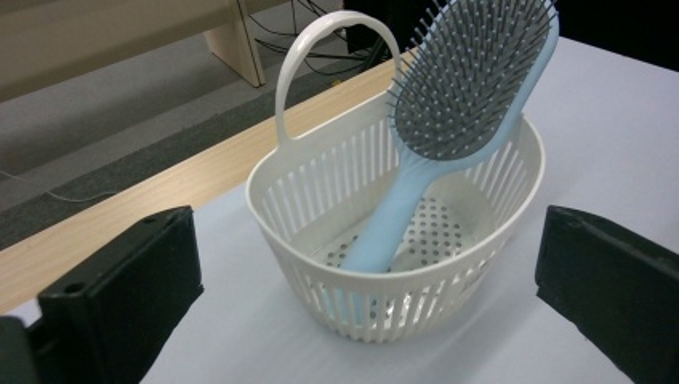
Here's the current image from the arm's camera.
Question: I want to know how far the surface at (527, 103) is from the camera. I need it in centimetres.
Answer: 37.5 centimetres

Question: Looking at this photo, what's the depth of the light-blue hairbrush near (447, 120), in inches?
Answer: 7.8 inches

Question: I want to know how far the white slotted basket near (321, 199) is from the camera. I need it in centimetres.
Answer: 24.3 centimetres

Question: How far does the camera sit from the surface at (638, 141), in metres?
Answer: 0.324 metres

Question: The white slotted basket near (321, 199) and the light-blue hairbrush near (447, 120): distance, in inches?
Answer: 3.9 inches

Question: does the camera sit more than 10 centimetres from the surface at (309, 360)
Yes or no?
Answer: Yes

